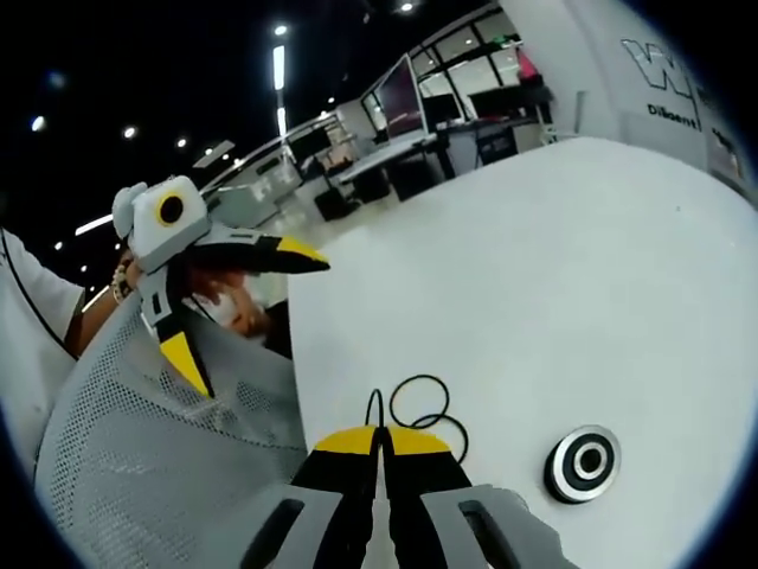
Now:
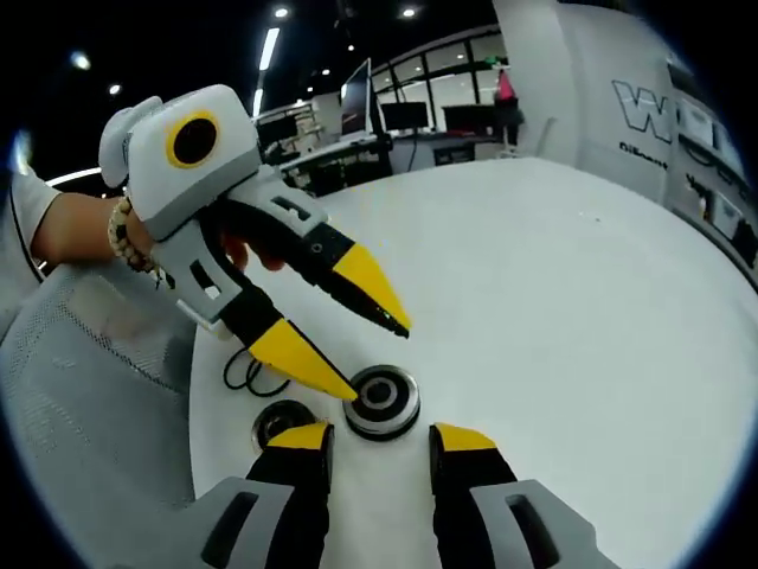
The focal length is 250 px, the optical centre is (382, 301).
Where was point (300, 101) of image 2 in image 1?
[324, 113]
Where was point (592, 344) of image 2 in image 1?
[712, 357]
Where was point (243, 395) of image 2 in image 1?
hidden
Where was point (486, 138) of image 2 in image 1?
[521, 120]
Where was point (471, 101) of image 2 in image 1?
[495, 84]
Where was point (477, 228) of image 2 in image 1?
[588, 232]
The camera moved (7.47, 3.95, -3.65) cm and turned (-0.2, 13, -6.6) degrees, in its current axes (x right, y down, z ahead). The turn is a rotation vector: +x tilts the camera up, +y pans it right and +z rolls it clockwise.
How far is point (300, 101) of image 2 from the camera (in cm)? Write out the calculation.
Same point in image 1: (324, 113)
Lens distortion: too large to triangulate
Depth ≈ 373.8 cm
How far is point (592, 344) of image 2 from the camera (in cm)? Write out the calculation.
Same point in image 1: (712, 357)
Lens distortion: too large to triangulate
Depth ≈ 13.8 cm
